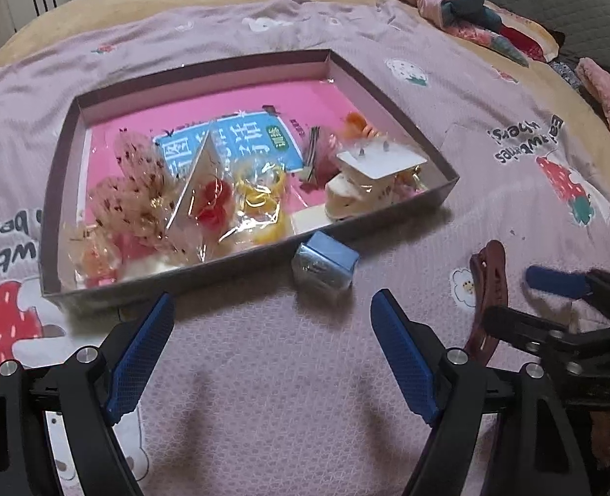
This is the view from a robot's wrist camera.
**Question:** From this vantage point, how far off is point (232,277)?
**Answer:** Somewhere near 18.1 centimetres.

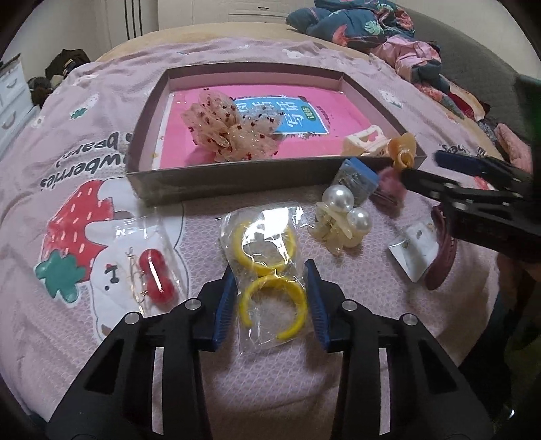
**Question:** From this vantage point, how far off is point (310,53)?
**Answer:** Somewhere near 43.5 centimetres.

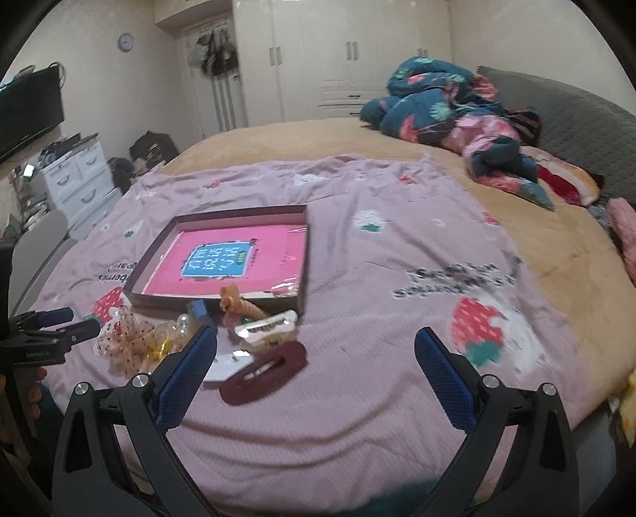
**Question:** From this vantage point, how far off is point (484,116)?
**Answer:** Somewhere near 60.8 centimetres.

